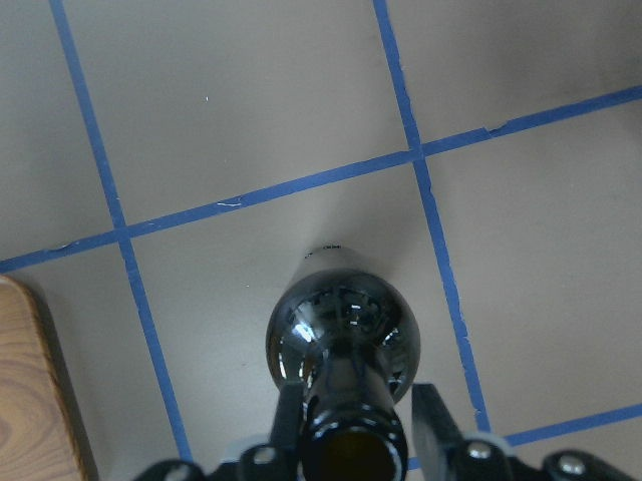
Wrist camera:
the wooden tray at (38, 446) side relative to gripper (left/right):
left
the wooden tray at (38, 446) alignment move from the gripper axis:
left: 251 millimeters, then down: 140 millimeters
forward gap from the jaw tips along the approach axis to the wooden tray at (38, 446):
213 millimeters
